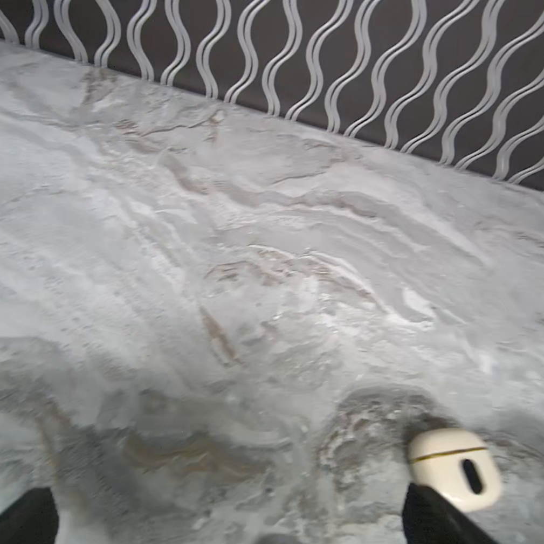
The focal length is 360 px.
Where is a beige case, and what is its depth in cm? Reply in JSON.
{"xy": [441, 450], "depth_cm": 22.7}
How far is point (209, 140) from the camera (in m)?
0.384
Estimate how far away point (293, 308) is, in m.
0.290
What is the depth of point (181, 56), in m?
0.435
